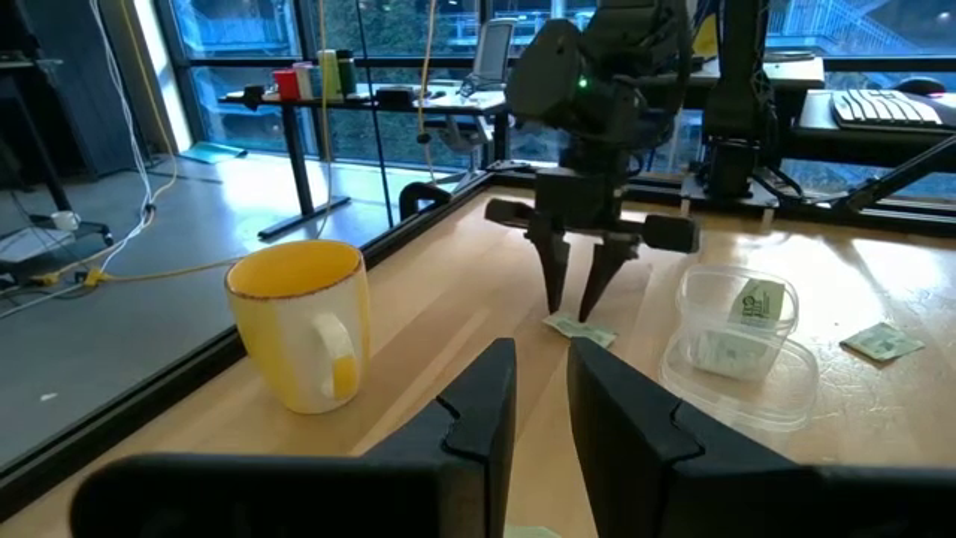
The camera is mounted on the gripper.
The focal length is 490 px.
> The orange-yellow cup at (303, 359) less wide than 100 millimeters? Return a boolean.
true
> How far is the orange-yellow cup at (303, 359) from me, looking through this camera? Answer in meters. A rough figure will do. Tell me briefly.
The distance from the camera to the orange-yellow cup at (303, 359) is 0.30 meters.
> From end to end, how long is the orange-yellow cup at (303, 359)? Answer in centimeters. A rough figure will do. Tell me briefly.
The longest measurement of the orange-yellow cup at (303, 359) is around 12 centimeters.
